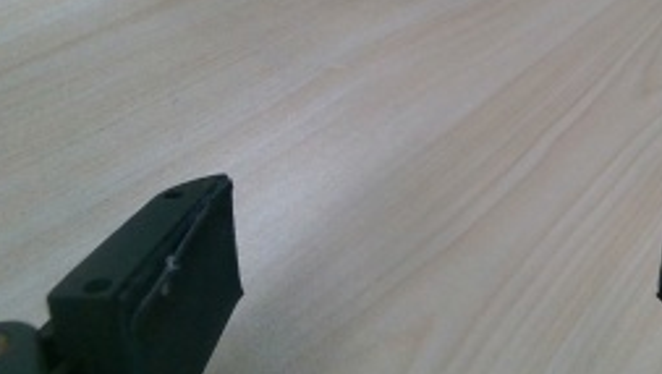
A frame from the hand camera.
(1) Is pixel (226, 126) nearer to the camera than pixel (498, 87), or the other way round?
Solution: pixel (226, 126)
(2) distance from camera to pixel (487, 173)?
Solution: 7.0 in
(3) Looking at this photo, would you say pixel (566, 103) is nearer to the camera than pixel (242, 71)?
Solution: no
